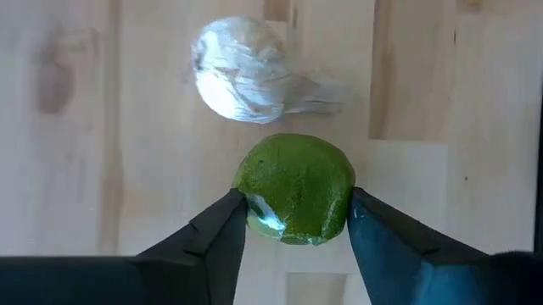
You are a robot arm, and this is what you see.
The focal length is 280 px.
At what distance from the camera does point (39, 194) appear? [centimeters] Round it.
13 cm.
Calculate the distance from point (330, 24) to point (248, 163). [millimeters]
85 mm.
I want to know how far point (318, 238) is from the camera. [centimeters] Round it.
10 cm.
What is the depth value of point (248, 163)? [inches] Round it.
4 in.
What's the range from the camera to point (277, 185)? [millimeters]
98 mm.
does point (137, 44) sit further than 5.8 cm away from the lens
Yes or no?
Yes.
